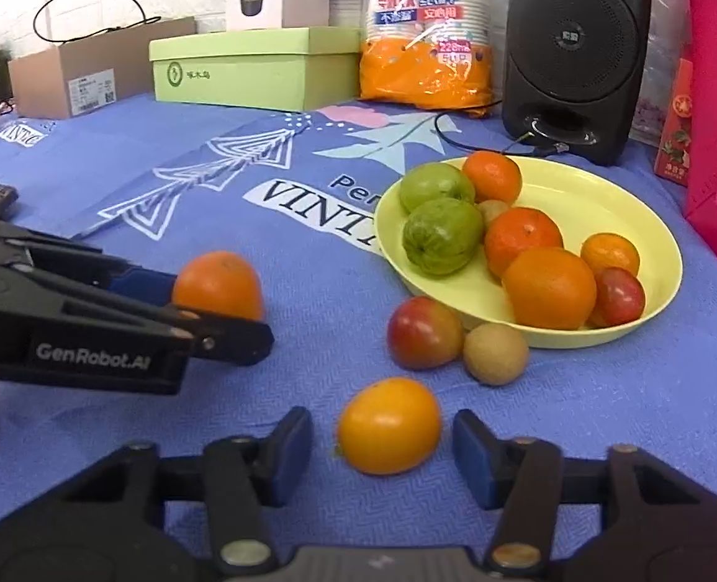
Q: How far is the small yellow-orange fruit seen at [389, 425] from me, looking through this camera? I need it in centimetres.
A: 12.6 cm
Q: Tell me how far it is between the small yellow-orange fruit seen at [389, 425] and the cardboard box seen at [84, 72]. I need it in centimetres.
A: 69.3 cm
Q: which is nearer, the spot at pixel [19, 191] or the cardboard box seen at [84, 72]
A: the spot at pixel [19, 191]
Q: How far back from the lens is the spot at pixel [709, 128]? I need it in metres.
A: 0.231 m
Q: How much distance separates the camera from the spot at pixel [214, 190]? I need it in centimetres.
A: 32.1 cm
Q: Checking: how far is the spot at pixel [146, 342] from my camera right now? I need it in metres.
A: 0.123 m
